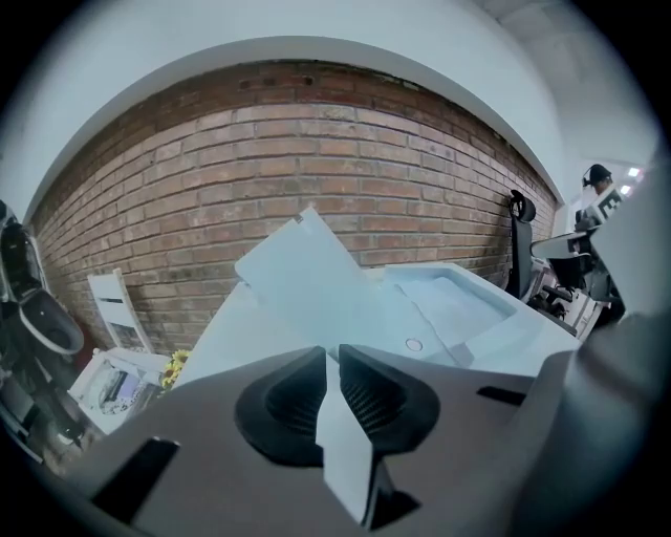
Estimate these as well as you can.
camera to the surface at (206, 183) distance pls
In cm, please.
roughly 35.4 centimetres
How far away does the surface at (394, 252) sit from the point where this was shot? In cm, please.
roughly 54.7 centimetres
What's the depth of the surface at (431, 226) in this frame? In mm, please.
roughly 541 millimetres
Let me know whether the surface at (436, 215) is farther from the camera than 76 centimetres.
no
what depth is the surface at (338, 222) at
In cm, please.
roughly 47.4 centimetres
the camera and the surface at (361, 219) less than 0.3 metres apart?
no
